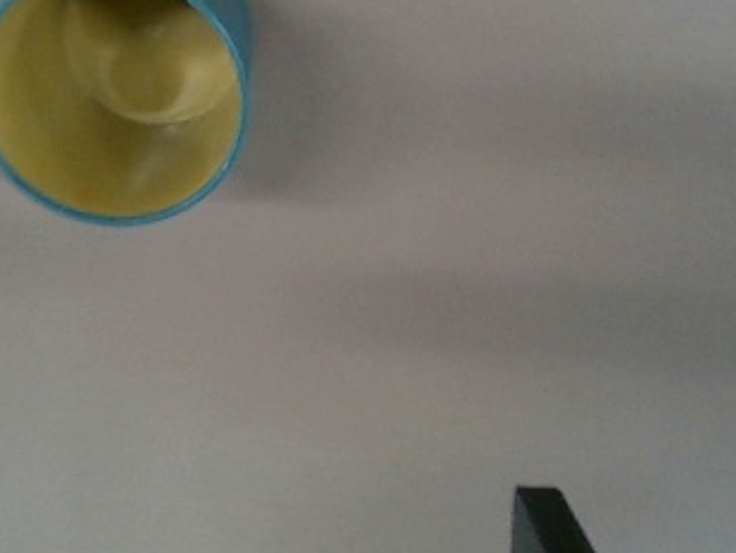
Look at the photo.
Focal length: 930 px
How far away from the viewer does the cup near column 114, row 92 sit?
35.3cm
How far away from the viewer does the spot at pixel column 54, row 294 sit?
40.6cm
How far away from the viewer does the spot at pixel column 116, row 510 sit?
45.8cm
